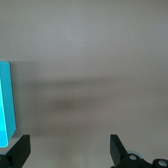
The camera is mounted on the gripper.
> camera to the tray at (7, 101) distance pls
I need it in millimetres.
About 496 mm from the camera.
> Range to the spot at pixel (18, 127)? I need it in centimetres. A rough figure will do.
The depth is 59 cm.
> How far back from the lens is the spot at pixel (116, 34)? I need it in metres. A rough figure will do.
Approximately 0.53 m.
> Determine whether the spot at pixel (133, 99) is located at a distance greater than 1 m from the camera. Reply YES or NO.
NO
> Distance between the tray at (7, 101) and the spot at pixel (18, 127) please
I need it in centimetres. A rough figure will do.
Looks like 16 cm.
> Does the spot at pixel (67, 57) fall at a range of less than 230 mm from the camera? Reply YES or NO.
NO
